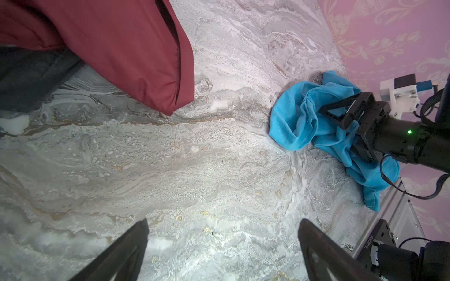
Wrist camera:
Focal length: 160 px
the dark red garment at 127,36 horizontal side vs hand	Left.
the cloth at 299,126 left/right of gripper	Right.
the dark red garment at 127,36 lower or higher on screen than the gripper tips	Higher.
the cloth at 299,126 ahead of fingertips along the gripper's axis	222 millimeters.
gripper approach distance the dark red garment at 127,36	90 millimeters.
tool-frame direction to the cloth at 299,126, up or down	Down.
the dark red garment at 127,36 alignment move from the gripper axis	77 millimeters left, 99 millimeters up.
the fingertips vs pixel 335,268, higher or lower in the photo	Higher.
